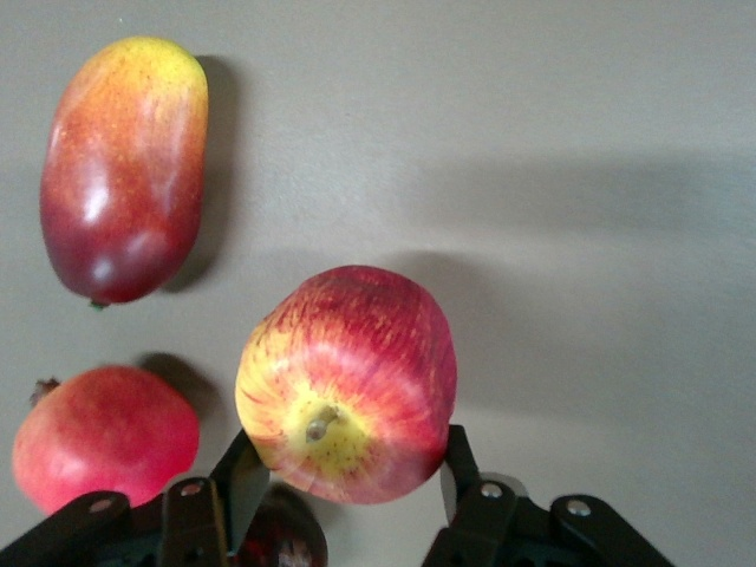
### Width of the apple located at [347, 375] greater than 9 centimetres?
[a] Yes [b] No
[b] No

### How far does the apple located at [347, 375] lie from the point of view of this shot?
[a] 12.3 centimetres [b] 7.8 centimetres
[a] 12.3 centimetres

